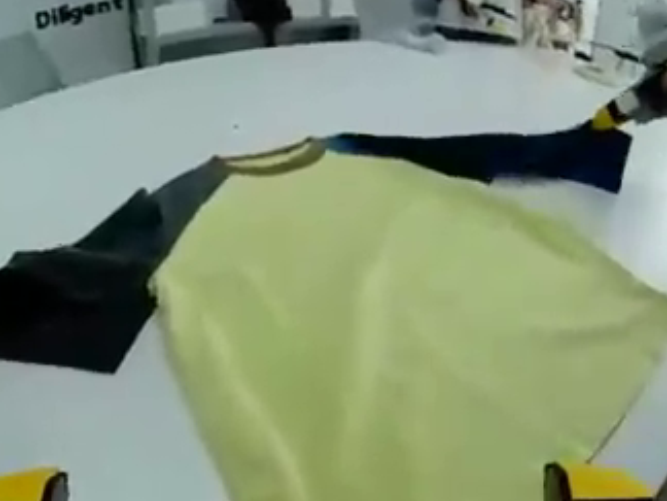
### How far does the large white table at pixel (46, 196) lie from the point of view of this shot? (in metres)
0.429 metres.

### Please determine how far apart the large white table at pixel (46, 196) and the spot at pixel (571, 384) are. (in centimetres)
54.4 centimetres.

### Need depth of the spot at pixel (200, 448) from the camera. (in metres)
0.206 metres.

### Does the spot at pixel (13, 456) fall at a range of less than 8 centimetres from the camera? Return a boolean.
False

